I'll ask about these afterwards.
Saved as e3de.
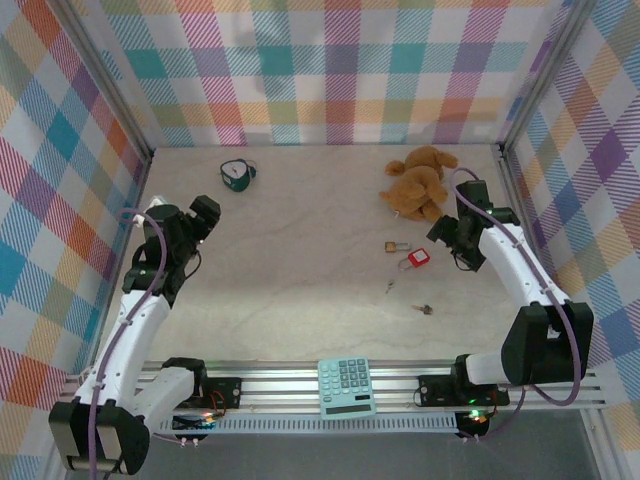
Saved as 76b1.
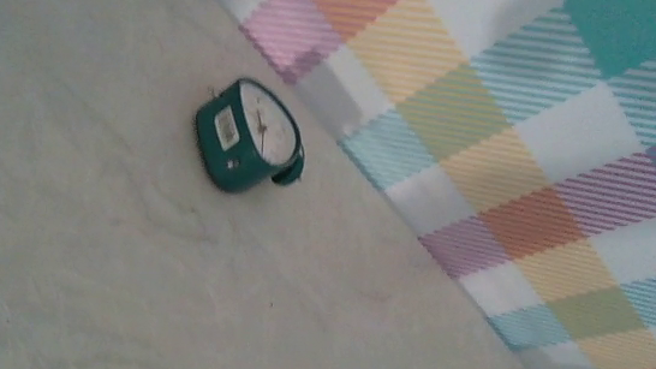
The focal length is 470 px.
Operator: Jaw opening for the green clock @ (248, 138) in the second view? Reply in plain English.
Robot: Width-wise, the green clock @ (248, 138) in the second view comes in at 9.4 centimeters.
